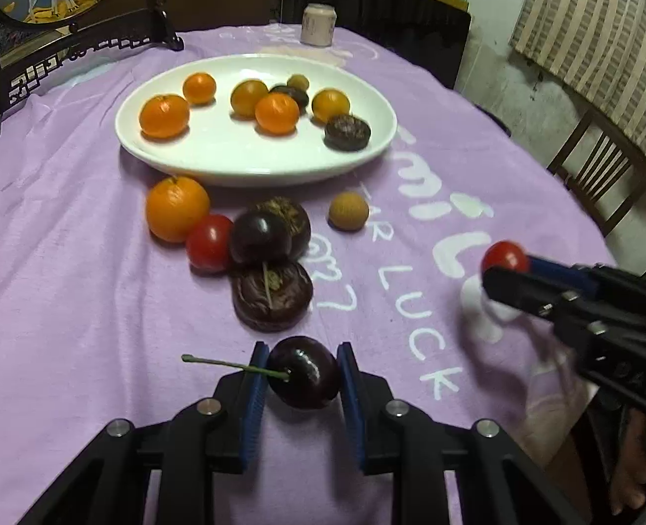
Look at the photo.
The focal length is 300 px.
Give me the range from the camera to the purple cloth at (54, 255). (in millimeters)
142
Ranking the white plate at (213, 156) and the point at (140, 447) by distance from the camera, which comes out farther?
white plate at (213, 156)
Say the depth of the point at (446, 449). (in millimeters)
62
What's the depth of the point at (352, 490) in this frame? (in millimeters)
107
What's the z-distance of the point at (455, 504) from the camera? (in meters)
0.101
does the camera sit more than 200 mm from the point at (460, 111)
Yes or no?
yes
